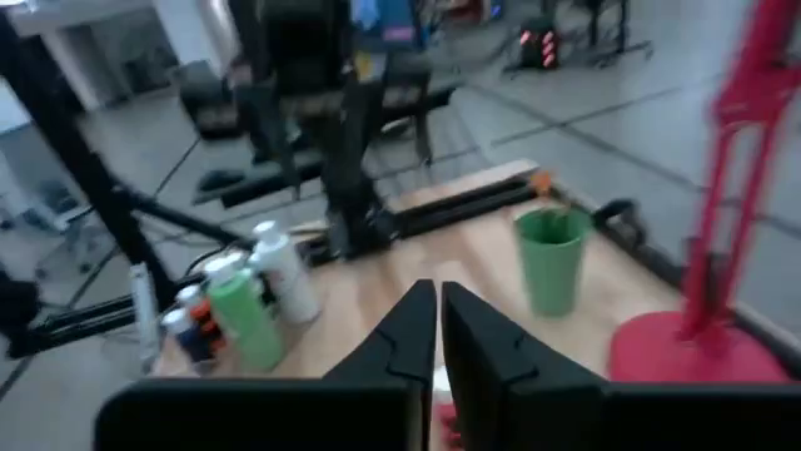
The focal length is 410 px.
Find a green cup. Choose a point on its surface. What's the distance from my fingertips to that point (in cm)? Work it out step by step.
Where the fingertips would meet: pixel (442, 298), depth ~ 10.9 cm
Green cup: pixel (551, 257), depth ~ 46.6 cm
Ahead = object depth - fingertip depth = 46.6 - 10.9 = 35.7 cm
Right of the fingertips ~ 16.0 cm
Down from the fingertips ~ 1.5 cm
Total distance = sqrt(ahead**2 + right**2 + down**2) = sqrt(35.7**2 + 16.0**2 + 1.5**2) = 39.2 cm
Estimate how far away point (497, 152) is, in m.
3.24
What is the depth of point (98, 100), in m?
4.59
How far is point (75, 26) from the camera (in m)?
4.24
